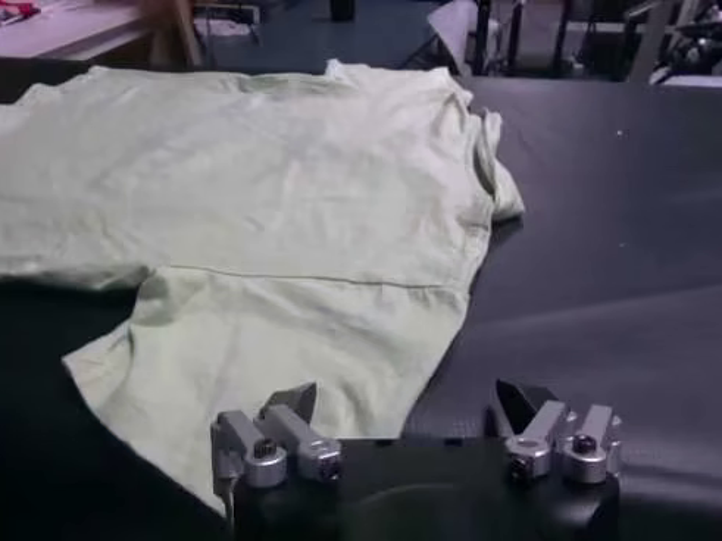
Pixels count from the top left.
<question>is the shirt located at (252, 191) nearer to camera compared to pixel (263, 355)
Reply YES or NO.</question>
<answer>NO</answer>
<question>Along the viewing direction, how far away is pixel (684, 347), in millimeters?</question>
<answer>approx. 259 mm</answer>
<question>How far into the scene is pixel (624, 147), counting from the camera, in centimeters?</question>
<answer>approx. 46.7 cm</answer>
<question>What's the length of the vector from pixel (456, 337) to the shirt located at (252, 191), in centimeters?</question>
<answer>approx. 21.8 cm</answer>
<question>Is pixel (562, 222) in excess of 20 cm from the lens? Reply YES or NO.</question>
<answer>YES</answer>
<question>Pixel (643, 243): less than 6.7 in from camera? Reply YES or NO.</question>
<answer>NO</answer>
